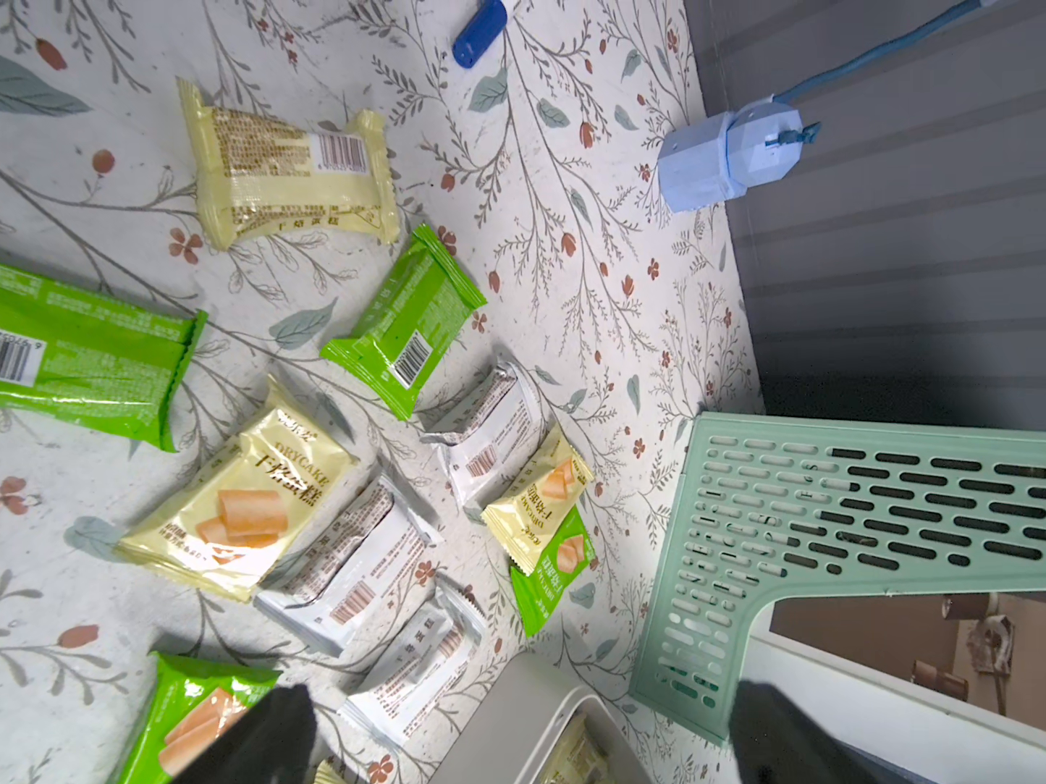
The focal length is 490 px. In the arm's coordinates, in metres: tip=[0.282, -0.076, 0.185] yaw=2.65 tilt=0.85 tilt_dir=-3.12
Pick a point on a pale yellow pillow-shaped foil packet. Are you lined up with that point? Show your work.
Pale yellow pillow-shaped foil packet: at (214, 538)
Going straight down, the gripper lands at: (259, 540)
Gap right in the image ≈ -0.014 m
Gap up in the image ≈ 0.004 m
Image right, in the arm's axes = (cos(yaw), sin(yaw)) = (cos(2.65), sin(2.65)) = (-0.882, 0.472)
Image up, in the arm's axes = (-sin(yaw), cos(yaw)) = (-0.472, -0.882)
Move = gap right × image right + gap up × image up = -0.014 × (-0.882, 0.472) + 0.004 × (-0.472, -0.882) = (0.010, -0.010) m
Goal = tip + move = (0.282, -0.076) + (0.010, -0.010) = (0.292, -0.086) m
Length of the move = √(0.010² + (-0.010)²) = 0.014 m
Lined up (within 0.02 m)? 0.014 < 0.02, so yes
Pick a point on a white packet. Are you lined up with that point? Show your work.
White packet: at (426, 656)
Going straight down, the gripper lands at: (259, 540)
Gap right in the image ≈ 0.081 m
Gap up in the image ≈ -0.078 m
Image right, in the arm's axes = (cos(yaw), sin(yaw)) = (cos(2.65), sin(2.65)) = (-0.882, 0.472)
Image up, in the arm's axes = (-sin(yaw), cos(yaw)) = (-0.472, -0.882)
Move = gap right × image right + gap up × image up = 0.081 × (-0.882, 0.472) + (-0.078) × (-0.472, -0.882) = (-0.035, 0.107) m
Goal = tip + move = (0.282, -0.076) + (-0.035, 0.107) = (0.247, 0.031) m
Length of the move = √((-0.035)² + 0.107²) = 0.113 m
Lined up (within 0.02 m)? 0.113 ≥ 0.02, so no
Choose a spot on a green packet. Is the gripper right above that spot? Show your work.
Green packet: at (426, 300)
Going straight down, the gripper lands at: (259, 540)
Gap right in the image ≈ 0.087 m
Gap up in the image ≈ 0.101 m
Image right, in the arm's axes = (cos(yaw), sin(yaw)) = (cos(2.65), sin(2.65)) = (-0.882, 0.472)
Image up, in the arm's axes = (-sin(yaw), cos(yaw)) = (-0.472, -0.882)
Move = gap right × image right + gap up × image up = 0.087 × (-0.882, 0.472) + 0.101 × (-0.472, -0.882) = (-0.124, -0.048) m
Goal = tip + move = (0.282, -0.076) + (-0.124, -0.048) = (0.158, -0.124) m
Length of the move = √((-0.124)² + (-0.048)²) = 0.133 m
Lined up (within 0.02 m)? 0.133 ≥ 0.02, so no
